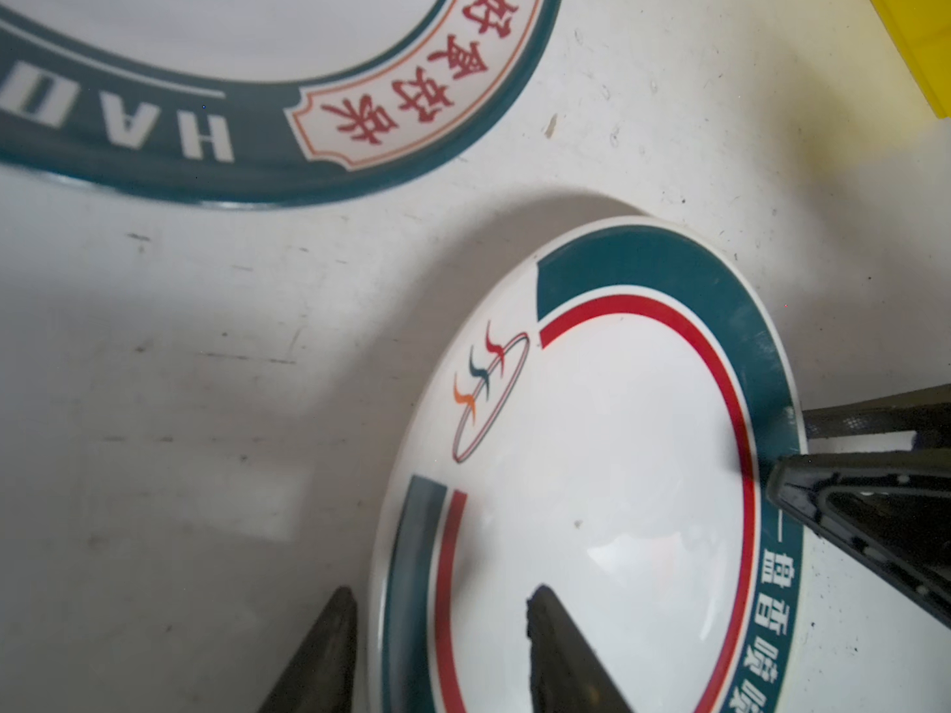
> Looking down the gripper's axis, how far ahead of the tips is the HAO SHI HAO WEI plate located at [606, 420]? No need to be exact. Tell me briefly.
5cm more.
> Depth of the calligraphy plate located at [184, 88] from the viewer? No need to be exact. Tell me briefly.
It's roughly 8cm from the lens.
> Is the HAO SHI HAO WEI plate located at [606, 420] within 2cm of the gripper's line of approach? Yes or no?
No
> Find the gripper displacement, left-right and up-down in the camera view, that aligns it with the calligraphy plate located at [184, 88]. No need to be exact. Tell me briefly.
Just 4cm to the left and 9cm up.
